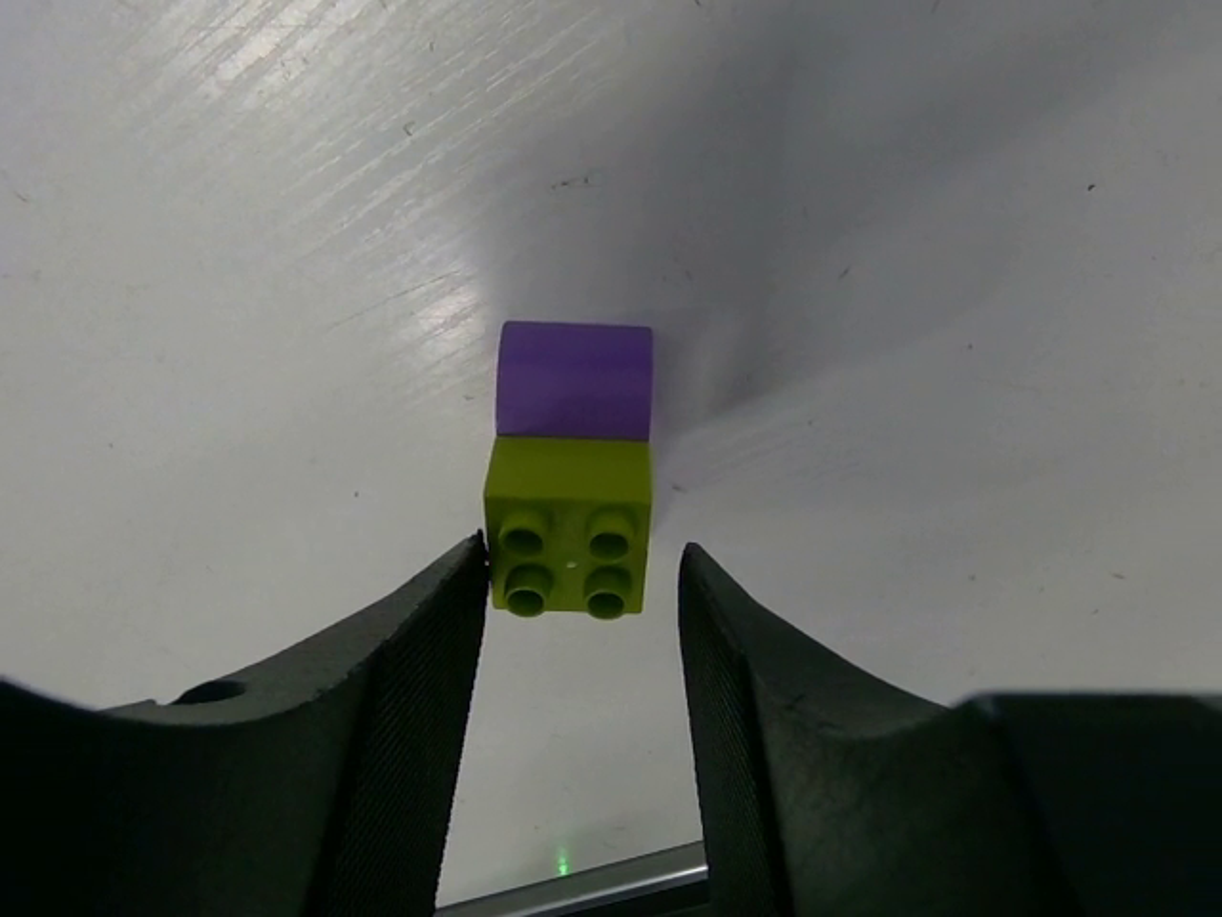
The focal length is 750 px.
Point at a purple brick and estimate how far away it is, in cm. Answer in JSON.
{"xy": [569, 381], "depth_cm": 15.1}
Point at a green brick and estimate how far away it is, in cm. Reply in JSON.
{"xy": [566, 501], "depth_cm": 13.7}
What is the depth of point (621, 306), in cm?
15.5
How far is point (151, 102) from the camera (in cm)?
13.3
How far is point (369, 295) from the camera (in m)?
0.15
